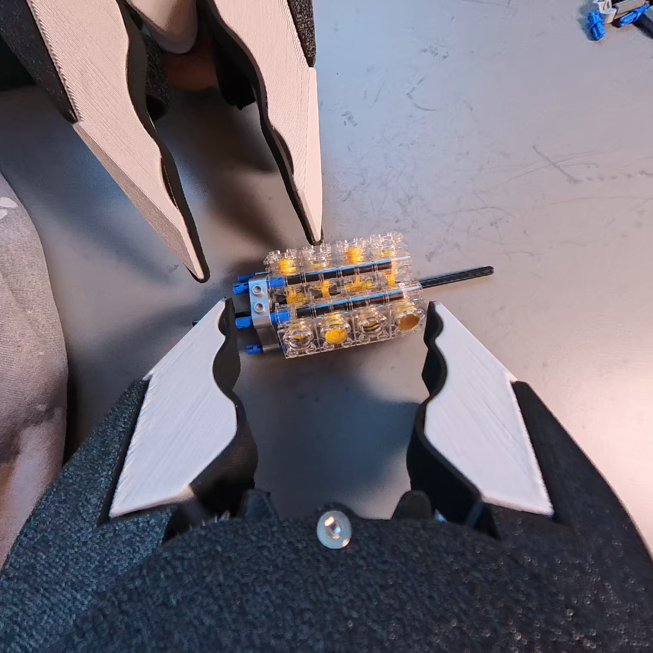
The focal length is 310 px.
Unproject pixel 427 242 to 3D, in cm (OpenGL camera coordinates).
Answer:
(5.4, 4.4, -16.2)

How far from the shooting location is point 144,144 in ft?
0.372

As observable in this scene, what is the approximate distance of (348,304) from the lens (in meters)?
0.138

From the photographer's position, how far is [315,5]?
0.674ft

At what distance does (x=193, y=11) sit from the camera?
12.9 cm

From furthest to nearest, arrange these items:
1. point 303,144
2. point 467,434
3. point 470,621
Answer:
point 303,144 > point 467,434 > point 470,621

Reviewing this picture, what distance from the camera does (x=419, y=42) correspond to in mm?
192

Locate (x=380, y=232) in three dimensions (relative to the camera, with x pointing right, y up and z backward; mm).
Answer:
(30, 51, -166)

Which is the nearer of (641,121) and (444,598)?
(444,598)

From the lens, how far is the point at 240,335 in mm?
160

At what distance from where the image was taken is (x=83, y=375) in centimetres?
16.2

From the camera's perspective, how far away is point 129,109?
0.110 m

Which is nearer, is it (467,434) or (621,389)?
(467,434)

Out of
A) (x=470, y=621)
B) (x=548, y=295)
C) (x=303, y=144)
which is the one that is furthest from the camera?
(x=548, y=295)

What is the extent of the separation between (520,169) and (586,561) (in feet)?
0.600

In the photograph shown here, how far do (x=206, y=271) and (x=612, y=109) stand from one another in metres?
0.237

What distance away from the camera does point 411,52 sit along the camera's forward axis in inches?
7.50

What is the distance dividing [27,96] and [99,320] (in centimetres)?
16.8

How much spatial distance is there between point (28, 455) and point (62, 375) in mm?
36

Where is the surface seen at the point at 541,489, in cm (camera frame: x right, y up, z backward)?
(4.4, -3.3, -6.0)

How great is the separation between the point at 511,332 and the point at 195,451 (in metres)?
0.147

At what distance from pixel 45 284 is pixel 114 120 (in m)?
0.112

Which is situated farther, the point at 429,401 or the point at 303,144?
the point at 303,144
